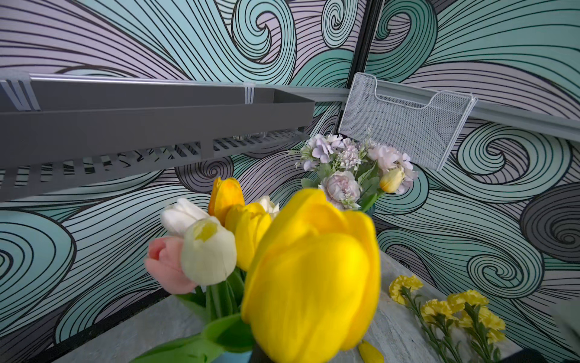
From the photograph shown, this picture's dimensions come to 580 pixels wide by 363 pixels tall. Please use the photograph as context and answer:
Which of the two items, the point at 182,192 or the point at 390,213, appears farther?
the point at 390,213

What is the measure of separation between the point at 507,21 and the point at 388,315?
0.61 m

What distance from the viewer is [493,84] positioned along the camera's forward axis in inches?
16.78

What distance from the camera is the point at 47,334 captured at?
349mm

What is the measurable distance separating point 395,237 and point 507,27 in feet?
1.72

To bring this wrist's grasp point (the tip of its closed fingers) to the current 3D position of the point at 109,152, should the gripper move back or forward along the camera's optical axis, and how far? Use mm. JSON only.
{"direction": "forward", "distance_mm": 83}

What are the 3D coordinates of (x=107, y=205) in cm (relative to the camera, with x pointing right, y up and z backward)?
(-30.0, -3.1, -34.0)

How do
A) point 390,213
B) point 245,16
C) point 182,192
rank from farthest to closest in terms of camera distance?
point 390,213 → point 182,192 → point 245,16

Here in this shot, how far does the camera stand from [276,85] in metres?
0.44

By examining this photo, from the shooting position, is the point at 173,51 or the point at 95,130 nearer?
the point at 95,130

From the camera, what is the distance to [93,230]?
1.118ft

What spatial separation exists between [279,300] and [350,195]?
0.26 metres

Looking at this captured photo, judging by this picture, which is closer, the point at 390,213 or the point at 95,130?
the point at 95,130

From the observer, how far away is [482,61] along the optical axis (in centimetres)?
42.9

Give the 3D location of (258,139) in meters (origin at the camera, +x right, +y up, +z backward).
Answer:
(-0.044, 0.067, -0.319)

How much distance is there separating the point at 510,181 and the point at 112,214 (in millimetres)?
799

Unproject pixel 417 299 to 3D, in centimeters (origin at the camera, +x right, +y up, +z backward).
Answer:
(32.1, -25.9, -49.5)

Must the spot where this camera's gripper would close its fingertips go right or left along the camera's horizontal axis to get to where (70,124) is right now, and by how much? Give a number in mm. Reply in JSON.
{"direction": "left", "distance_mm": 165}

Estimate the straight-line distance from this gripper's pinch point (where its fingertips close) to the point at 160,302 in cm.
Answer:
46.0

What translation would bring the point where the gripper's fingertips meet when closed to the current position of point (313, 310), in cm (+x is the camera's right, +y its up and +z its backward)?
(0.8, 1.7, 3.7)

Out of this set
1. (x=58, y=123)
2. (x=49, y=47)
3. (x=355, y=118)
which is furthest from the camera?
(x=355, y=118)

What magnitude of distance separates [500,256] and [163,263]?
70.1 cm

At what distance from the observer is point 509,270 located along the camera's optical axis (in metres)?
0.48

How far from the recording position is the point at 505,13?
392 mm

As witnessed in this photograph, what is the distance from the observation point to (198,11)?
308 millimetres

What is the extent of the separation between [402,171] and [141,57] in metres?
0.47

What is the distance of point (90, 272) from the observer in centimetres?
36.1
